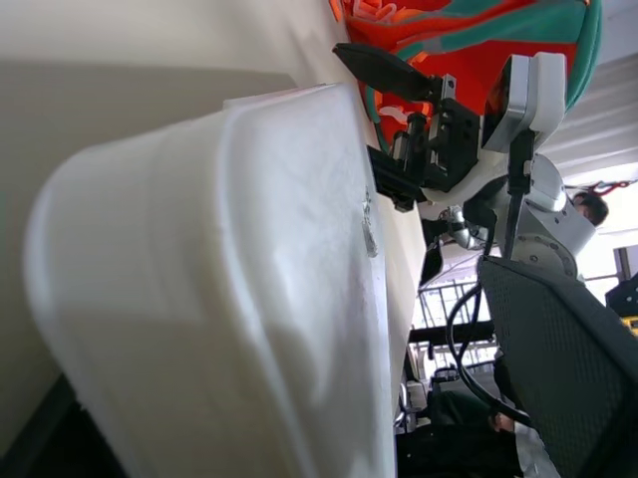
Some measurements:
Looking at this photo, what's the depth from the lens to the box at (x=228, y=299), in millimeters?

I'd say 64 millimeters.

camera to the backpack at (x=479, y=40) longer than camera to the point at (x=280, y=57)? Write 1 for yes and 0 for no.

1

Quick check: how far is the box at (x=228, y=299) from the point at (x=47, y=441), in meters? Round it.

Straight line: 0.03 meters.

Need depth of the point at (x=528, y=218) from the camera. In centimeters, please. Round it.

I'd say 27 centimeters.

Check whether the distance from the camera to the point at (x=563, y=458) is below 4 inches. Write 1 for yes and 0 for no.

1

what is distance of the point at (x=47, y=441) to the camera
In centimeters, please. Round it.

I'd say 6 centimeters.

